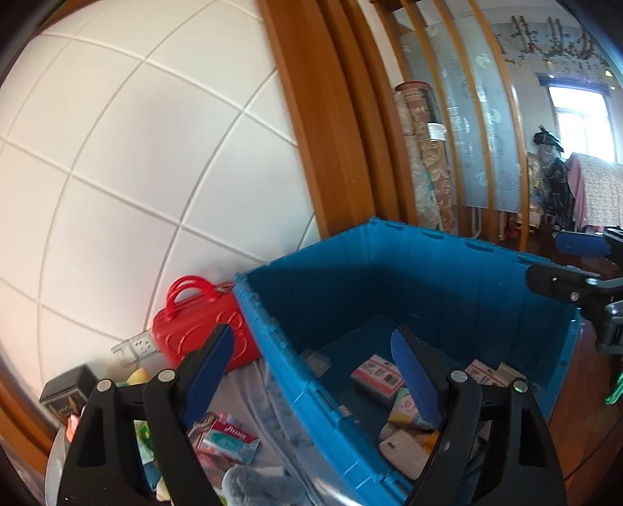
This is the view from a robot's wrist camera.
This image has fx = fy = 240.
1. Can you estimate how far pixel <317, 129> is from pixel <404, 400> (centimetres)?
About 77cm
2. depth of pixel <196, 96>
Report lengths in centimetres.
About 55cm
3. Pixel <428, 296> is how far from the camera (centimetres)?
About 52cm
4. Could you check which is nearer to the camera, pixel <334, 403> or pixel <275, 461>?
Pixel <334, 403>
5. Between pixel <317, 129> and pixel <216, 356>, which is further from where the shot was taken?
Pixel <317, 129>
